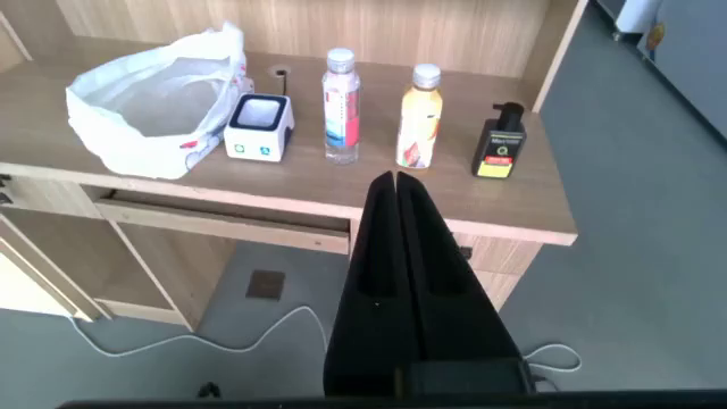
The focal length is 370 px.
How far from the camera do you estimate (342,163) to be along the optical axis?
0.62m

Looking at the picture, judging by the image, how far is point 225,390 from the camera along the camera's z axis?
96.8 centimetres

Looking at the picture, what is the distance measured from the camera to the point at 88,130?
52.6cm

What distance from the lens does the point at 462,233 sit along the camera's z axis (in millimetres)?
595
